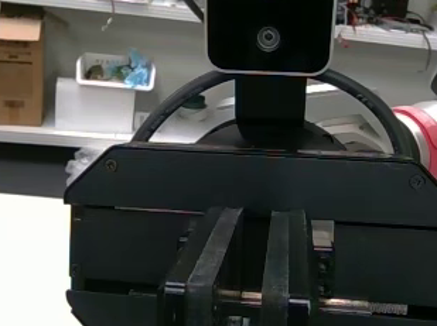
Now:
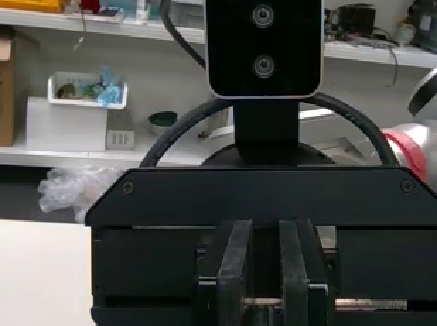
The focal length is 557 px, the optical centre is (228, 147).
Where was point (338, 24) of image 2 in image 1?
[370, 7]
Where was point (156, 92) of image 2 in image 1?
[184, 75]
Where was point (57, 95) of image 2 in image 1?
[85, 76]
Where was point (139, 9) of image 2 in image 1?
out of view
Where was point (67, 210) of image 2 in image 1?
hidden
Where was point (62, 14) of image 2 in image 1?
out of view
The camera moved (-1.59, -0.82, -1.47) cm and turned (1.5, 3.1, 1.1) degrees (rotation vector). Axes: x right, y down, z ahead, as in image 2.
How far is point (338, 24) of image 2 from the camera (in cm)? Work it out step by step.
Same point in image 1: (370, 7)
Lens distortion: small
Corrected for the turn = (370, 7) rotated by (-1.5, -3.1, -1.1) degrees = (335, 22)
Parallax in x = 335 - 338 = -3 px, too small to triangulate
Depth ≈ 289.1 cm
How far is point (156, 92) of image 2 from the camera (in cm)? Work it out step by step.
Same point in image 1: (184, 75)
Lens distortion: small
Corrected for the turn = (184, 75) rotated by (-1.5, -3.1, -1.1) degrees = (152, 91)
Parallax in x = 152 - 156 = -4 px, too small to triangulate
Depth ≈ 288.2 cm
